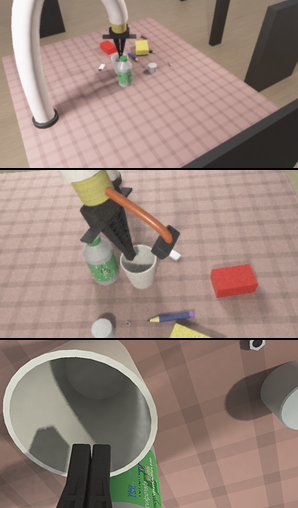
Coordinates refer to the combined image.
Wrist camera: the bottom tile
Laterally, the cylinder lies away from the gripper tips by 12.6 cm to the right.
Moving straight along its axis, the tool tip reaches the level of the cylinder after 4.9 cm.
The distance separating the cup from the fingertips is 7.0 cm.
